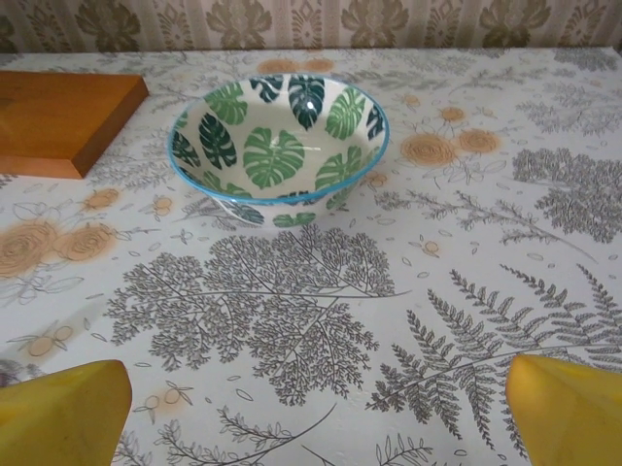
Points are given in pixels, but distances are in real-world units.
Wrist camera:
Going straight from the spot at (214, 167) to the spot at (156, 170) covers 2.6 inches.
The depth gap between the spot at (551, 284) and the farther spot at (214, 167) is 1.3 inches.
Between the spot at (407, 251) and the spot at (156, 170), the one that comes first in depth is the spot at (407, 251).
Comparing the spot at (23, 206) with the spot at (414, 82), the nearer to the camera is the spot at (23, 206).
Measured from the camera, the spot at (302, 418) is 6.5 inches away.
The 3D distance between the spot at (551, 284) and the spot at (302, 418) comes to 5.9 inches.
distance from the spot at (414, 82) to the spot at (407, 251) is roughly 7.9 inches
